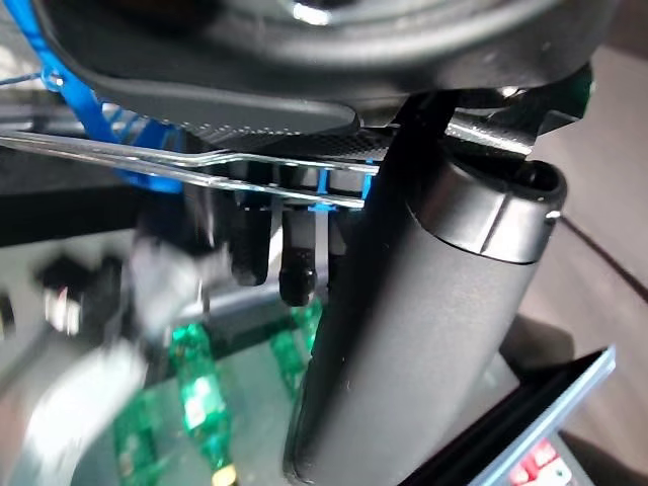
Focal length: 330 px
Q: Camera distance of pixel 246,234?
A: 19.6cm
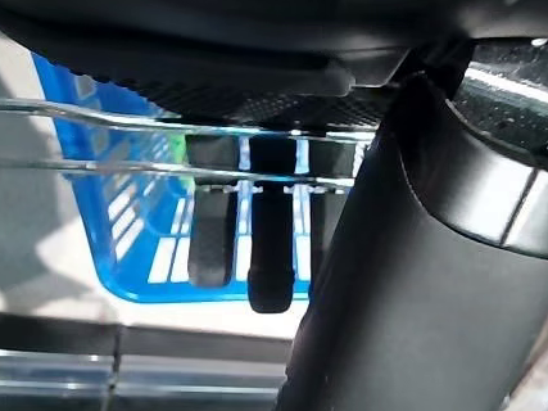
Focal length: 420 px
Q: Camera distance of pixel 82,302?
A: 61.7cm
